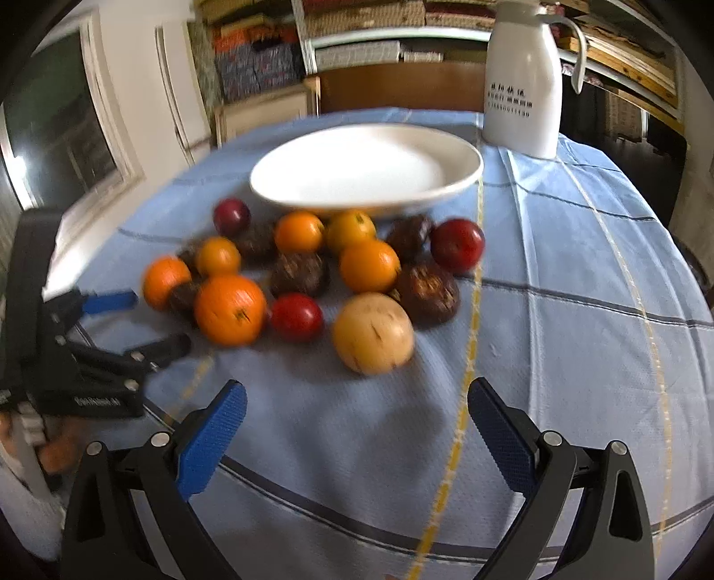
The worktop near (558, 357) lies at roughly 13.0 centimeters from the camera.
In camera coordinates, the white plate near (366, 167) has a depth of 30.8 centimeters.
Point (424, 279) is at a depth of 15.6 centimeters.
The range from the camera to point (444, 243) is 16.9 centimeters.
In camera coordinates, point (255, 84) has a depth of 108.8 centimeters.
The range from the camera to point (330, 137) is 35.0 centimeters.
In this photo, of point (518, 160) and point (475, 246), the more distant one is point (518, 160).
